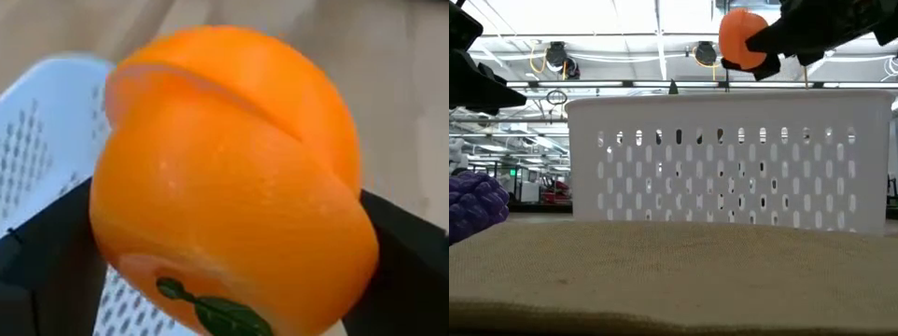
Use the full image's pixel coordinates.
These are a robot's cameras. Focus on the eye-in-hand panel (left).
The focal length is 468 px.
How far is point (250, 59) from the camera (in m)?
0.08
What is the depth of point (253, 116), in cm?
7.4
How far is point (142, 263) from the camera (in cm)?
7.7
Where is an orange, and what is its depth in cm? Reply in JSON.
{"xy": [234, 186], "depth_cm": 6.9}
